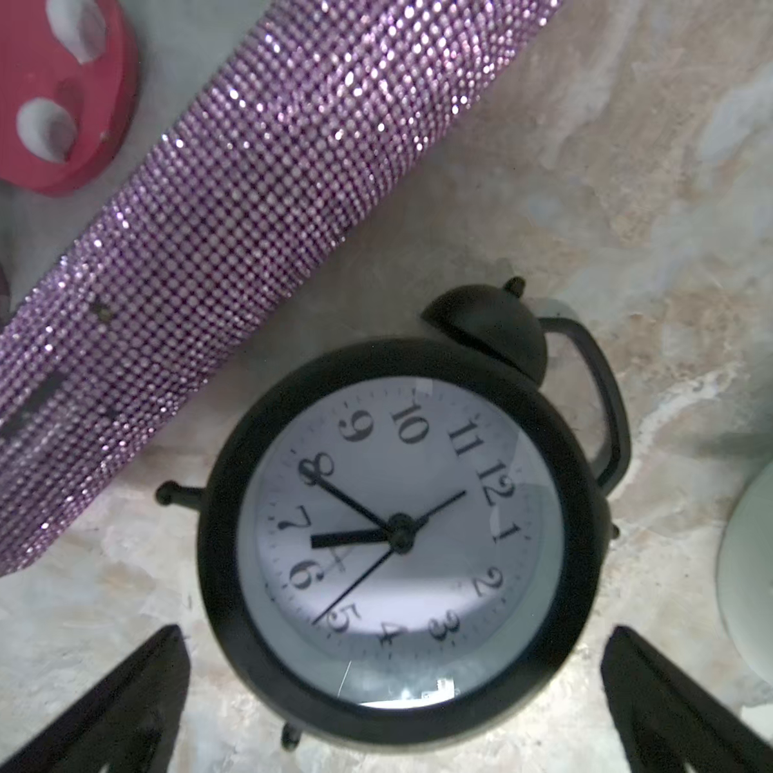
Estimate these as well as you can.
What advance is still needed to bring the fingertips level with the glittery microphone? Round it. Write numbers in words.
three centimetres
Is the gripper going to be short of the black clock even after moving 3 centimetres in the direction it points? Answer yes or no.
no
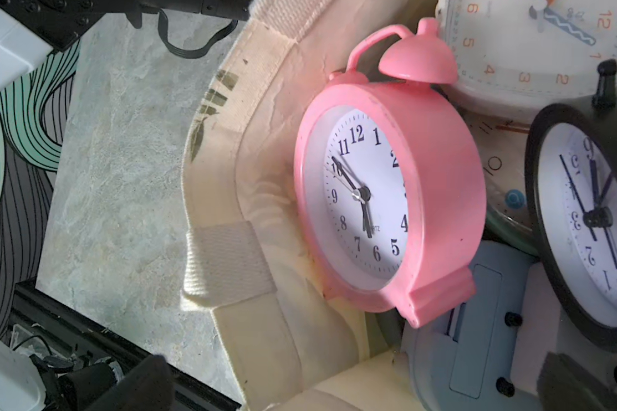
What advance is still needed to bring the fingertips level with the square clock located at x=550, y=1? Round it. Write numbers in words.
twelve centimetres
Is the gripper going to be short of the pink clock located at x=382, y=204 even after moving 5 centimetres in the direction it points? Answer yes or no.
yes
